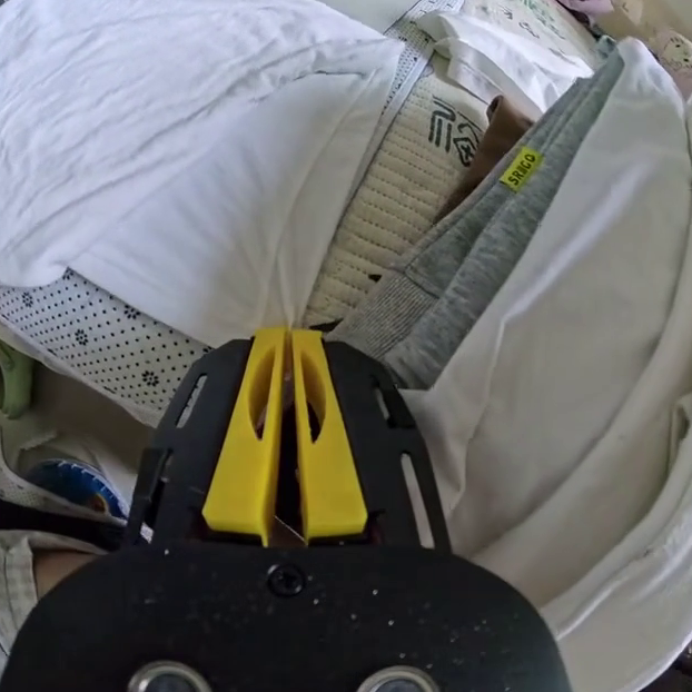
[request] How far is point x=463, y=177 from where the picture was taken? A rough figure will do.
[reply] approx. 30 cm
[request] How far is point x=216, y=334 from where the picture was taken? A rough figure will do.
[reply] approx. 21 cm
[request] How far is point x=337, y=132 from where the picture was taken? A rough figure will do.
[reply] approx. 25 cm
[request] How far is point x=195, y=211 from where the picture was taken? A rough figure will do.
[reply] approx. 21 cm
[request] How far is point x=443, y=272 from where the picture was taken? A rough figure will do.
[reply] approx. 19 cm
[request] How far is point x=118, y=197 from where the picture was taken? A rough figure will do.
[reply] approx. 19 cm
